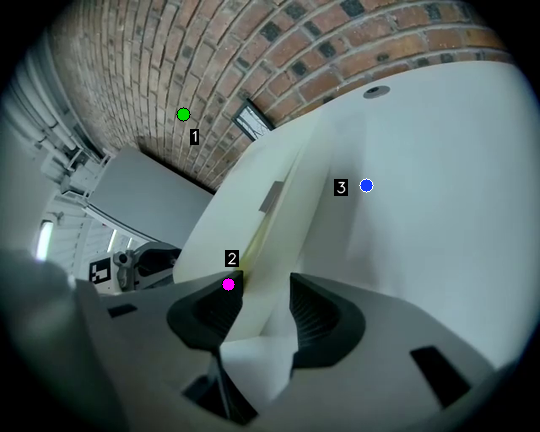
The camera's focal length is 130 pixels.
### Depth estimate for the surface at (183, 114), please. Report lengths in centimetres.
That's 40.8 cm.

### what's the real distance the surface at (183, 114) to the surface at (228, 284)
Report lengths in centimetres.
~66.3 cm

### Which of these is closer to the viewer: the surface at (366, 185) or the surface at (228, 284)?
The nearer one is the surface at (228, 284).

